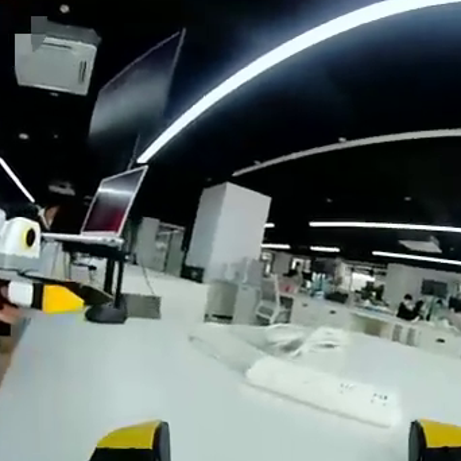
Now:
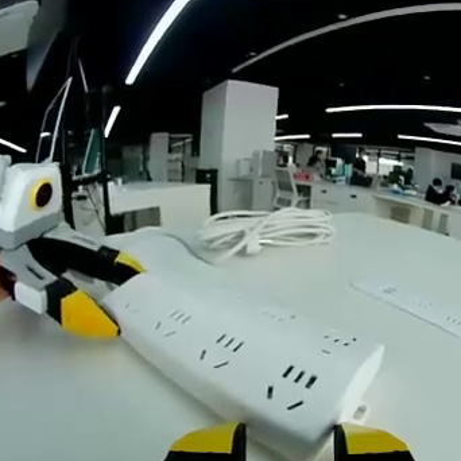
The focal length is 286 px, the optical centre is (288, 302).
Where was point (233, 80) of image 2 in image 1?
[232, 183]
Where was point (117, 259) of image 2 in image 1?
moved
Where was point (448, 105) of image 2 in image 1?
[422, 224]
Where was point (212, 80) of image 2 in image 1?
[213, 179]
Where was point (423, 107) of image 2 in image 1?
[399, 225]
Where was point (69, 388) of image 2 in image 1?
[248, 414]
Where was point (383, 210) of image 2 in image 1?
[358, 326]
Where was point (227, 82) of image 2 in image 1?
[226, 184]
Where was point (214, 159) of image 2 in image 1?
[203, 258]
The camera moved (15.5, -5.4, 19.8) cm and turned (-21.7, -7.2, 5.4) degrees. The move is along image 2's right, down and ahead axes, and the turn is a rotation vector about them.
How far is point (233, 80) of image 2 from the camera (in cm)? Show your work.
In image 1: (232, 183)
Lens distortion: too large to triangulate
Depth ≈ 358.7 cm
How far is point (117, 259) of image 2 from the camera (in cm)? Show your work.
In image 1: it moved, so can't triangulate
Depth ≈ 21.6 cm
